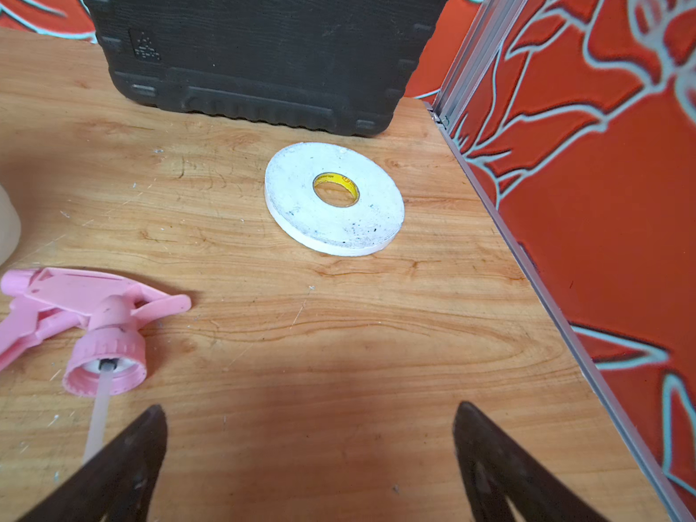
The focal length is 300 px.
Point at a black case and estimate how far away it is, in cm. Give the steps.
Pixel: (292, 58)
Endpoints: (108, 63), (417, 63)
Size in pixels = 417 − 108 = 309 px
Actual size ≈ 26.2 cm
Distance from the camera = focal length × actual size / size in pixels = 300 × 26.2 / 309 = 25.4 cm
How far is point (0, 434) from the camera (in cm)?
12.7
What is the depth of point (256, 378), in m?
0.161
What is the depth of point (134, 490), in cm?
8.2
